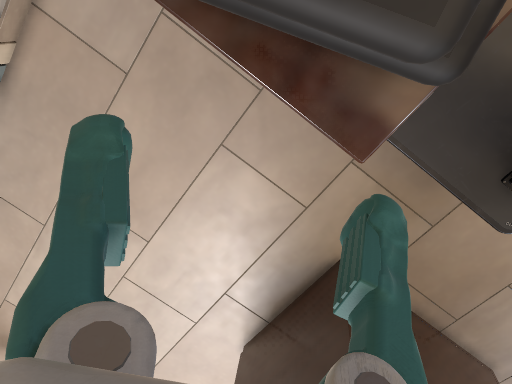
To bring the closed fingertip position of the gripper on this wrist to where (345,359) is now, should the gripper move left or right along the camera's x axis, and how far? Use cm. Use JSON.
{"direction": "right", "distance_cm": 2.1}

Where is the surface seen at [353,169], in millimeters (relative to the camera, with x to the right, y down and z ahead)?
(279, -64, 1075)

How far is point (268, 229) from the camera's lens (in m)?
1.197

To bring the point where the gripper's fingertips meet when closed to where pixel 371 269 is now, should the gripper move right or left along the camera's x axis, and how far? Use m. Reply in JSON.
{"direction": "right", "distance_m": 0.033}

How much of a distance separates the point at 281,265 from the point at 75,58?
2.875 ft

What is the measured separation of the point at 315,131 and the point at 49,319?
1.018 m

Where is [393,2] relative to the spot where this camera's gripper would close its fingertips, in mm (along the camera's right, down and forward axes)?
(64, -81, 43)

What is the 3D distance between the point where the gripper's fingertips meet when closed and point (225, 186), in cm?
103.4

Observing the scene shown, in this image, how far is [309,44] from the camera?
25.7cm

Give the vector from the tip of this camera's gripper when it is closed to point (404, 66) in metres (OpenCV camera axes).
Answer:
(0.089, -0.070, 0.095)

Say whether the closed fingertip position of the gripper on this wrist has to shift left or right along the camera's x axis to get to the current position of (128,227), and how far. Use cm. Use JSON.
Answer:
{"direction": "left", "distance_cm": 2.6}

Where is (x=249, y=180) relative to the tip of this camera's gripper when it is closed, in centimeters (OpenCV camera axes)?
(-1.6, -3.2, 101.0)

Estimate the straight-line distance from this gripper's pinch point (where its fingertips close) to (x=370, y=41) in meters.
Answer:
0.108

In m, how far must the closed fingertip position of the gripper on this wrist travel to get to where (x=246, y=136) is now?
0.966

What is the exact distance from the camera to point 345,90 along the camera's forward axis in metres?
0.266

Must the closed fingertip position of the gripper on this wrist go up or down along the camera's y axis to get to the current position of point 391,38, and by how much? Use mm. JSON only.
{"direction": "up", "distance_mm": 69}

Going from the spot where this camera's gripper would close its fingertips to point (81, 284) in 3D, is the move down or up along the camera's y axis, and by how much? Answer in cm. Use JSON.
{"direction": "down", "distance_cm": 2.0}

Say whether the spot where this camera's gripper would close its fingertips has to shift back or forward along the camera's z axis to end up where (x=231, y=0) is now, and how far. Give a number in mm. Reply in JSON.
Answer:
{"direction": "forward", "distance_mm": 92}

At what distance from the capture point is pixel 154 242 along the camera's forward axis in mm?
1279

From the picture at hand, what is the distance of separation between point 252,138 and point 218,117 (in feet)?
0.370
